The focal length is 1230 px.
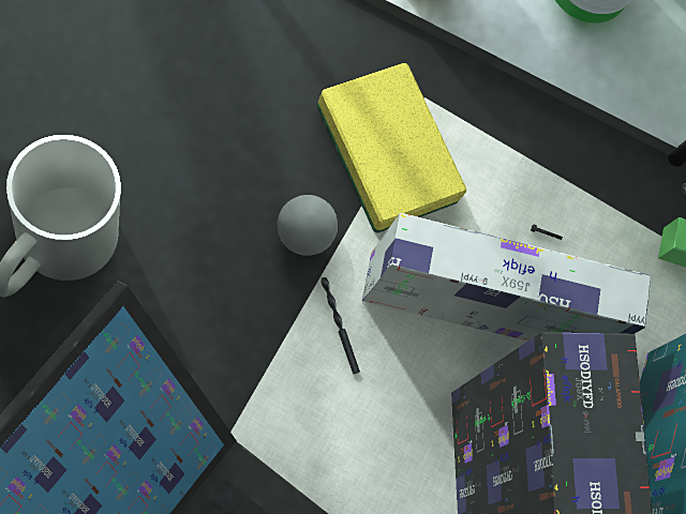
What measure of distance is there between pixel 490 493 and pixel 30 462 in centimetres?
28.8

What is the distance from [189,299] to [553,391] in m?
0.287

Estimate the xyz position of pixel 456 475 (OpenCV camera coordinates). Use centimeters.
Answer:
(7.8, 15.2, 85.3)

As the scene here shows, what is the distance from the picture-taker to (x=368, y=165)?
882 millimetres

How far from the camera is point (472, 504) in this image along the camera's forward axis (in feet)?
2.671

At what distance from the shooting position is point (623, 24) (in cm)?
97.2

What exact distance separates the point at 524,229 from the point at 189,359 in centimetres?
26.8

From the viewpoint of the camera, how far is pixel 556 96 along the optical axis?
95.7cm

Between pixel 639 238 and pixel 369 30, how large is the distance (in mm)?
260

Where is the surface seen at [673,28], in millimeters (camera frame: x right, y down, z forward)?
(263, -182, 980)

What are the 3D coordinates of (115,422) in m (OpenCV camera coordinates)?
(-0.131, 0.095, 0.708)

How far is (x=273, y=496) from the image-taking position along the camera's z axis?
815mm

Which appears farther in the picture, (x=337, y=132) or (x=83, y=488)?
(x=337, y=132)

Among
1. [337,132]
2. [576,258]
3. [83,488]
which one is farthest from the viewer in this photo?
[337,132]

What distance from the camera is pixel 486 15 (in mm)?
951

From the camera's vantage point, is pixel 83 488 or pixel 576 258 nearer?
pixel 83 488

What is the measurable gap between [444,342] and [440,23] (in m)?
0.248

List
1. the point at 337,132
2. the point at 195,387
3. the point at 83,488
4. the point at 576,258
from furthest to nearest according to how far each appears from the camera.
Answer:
the point at 337,132 → the point at 576,258 → the point at 195,387 → the point at 83,488

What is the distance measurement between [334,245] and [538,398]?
24.3 cm

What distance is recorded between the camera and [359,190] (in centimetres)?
89.1

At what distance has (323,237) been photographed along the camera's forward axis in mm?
851

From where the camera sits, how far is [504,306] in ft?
2.717
